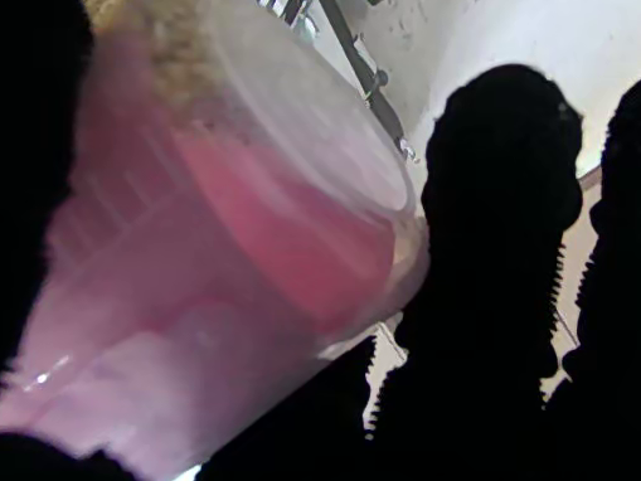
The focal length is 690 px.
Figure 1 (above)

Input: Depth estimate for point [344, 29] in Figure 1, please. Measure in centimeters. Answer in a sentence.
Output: The distance between the camera and point [344, 29] in Figure 1 comes out to 61.5 centimetres.
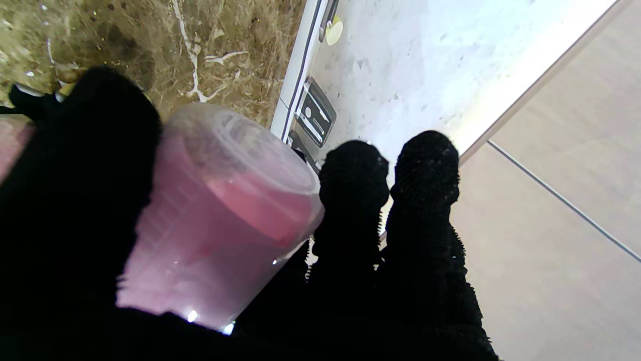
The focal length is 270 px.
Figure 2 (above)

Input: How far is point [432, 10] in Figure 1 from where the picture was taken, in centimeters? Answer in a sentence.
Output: Along the camera's viewing axis, point [432, 10] in Figure 1 is 50.0 centimetres out.
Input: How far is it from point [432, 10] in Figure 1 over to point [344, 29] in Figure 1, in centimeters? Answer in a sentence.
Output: The straight-line distance between point [432, 10] in Figure 1 and point [344, 29] in Figure 1 is 13.2 centimetres.
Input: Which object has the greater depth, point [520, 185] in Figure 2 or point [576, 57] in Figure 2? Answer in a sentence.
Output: Of point [520, 185] in Figure 2 and point [576, 57] in Figure 2, the camera is farther from point [520, 185] in Figure 2.
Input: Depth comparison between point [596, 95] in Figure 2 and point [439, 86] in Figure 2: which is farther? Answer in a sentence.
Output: Looking at point [596, 95] in Figure 2 and point [439, 86] in Figure 2, the one further back is point [439, 86] in Figure 2.
